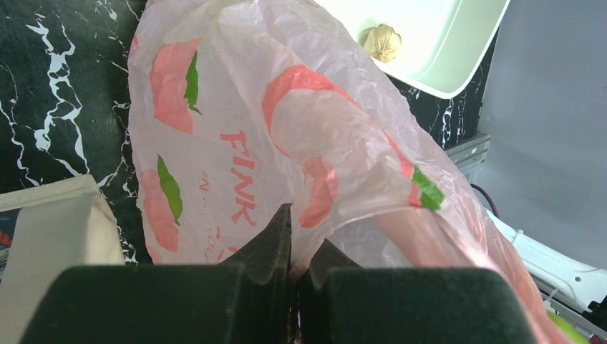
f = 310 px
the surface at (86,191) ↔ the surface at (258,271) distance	0.293 m
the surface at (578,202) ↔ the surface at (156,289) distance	0.836 m
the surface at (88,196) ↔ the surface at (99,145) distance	0.056 m
